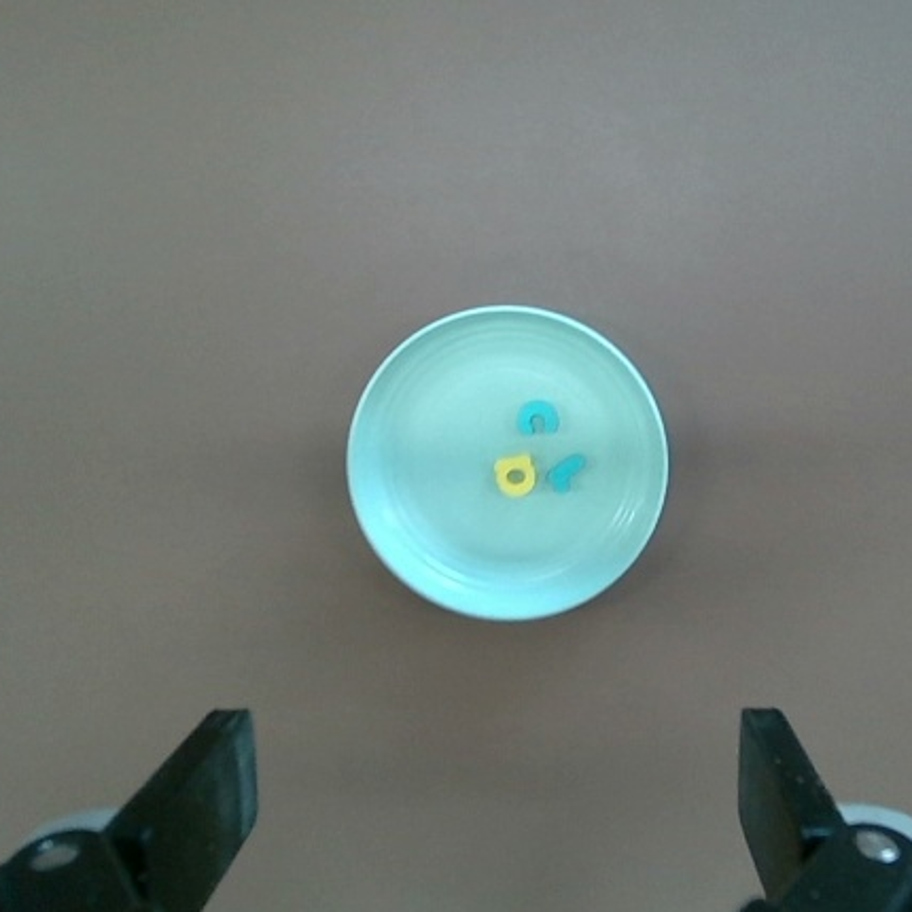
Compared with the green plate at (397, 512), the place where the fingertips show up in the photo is lower.
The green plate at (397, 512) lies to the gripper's left.
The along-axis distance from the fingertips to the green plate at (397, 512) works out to 36cm.
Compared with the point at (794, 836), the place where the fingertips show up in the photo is higher.
